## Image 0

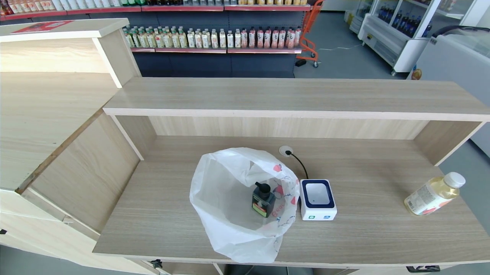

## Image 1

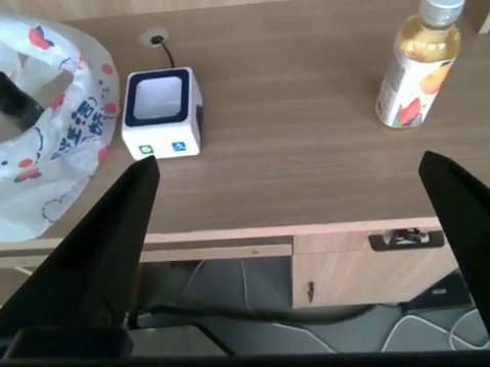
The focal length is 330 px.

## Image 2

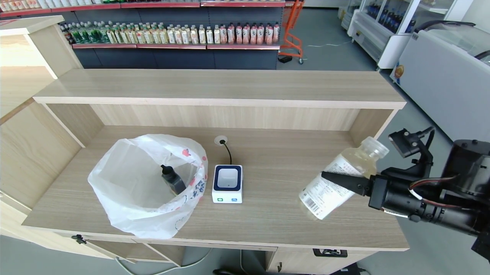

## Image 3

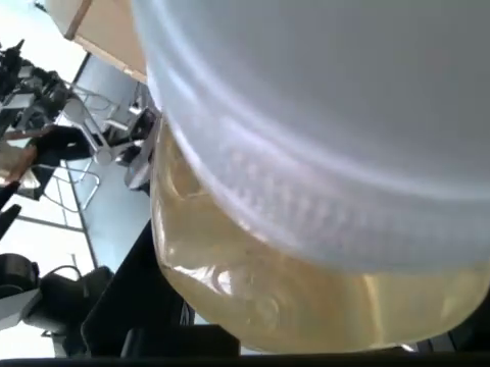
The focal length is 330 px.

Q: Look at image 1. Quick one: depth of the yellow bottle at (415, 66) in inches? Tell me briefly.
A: 14.4 inches from the camera.
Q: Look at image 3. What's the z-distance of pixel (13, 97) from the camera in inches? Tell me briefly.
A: Depth: 61.8 inches.
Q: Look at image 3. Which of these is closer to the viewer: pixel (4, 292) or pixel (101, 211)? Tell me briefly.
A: Pixel (4, 292) is nearer the lens.
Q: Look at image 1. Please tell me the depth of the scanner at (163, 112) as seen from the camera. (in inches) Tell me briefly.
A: Its depth is about 17.7 inches.
